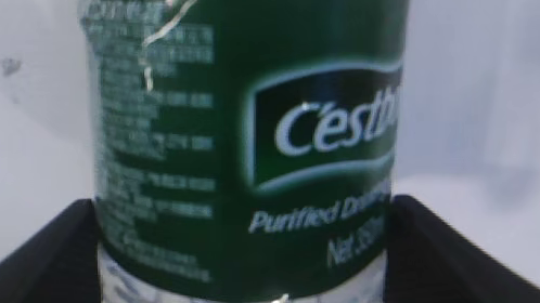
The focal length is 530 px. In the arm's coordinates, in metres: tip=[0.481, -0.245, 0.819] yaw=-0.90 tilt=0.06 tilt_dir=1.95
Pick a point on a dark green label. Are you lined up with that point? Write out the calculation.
Dark green label: pixel (247, 86)
Spot straight below the gripper: (238, 211)
Offset right in the image ≈ 0.003 m
Offset up in the image ≈ 0.042 m
Image right, in the arm's axes = (cos(yaw), sin(yaw)) = (cos(-0.90), sin(-0.90)) = (0.622, -0.783)
Image up, in the arm's axes = (-sin(yaw), cos(yaw)) = (0.783, 0.622)
Move = offset right · image right + offset up · image up = 0.003 · (0.622, -0.783) + 0.042 · (0.783, 0.622) = (0.035, 0.024) m
Target = tip + move = (0.481, -0.245) + (0.035, 0.024) = (0.516, -0.221) m
Distance to move = √(0.035² + 0.024²) = 0.042 m
Lined up (within 0.02 m)? 0.042 ≥ 0.02, so no
